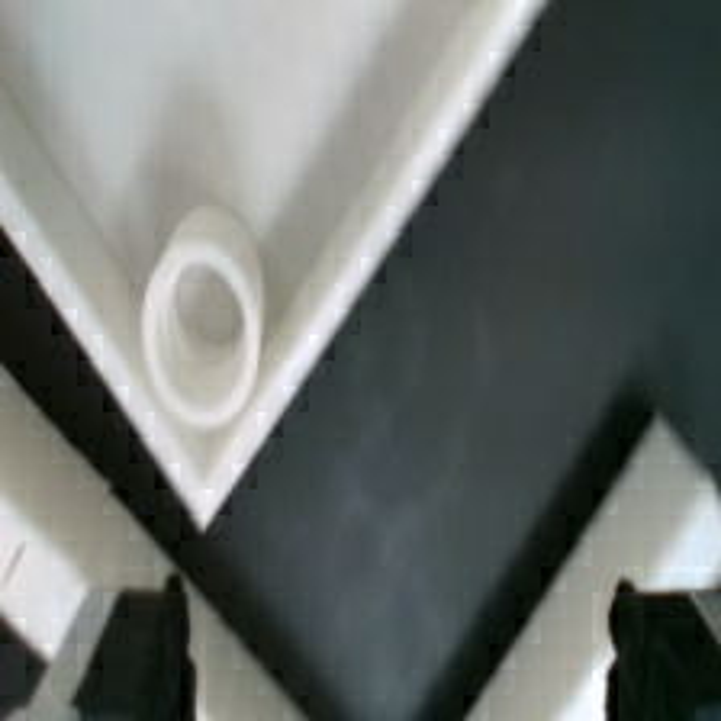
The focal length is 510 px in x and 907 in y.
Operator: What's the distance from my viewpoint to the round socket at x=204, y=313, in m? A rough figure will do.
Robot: Around 0.17 meters
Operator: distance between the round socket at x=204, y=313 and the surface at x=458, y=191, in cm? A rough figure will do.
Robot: Around 9 centimeters
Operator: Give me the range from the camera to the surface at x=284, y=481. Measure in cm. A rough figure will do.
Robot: Around 19 centimeters
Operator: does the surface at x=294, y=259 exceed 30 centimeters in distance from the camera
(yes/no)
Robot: No
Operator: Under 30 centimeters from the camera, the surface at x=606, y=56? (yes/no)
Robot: Yes
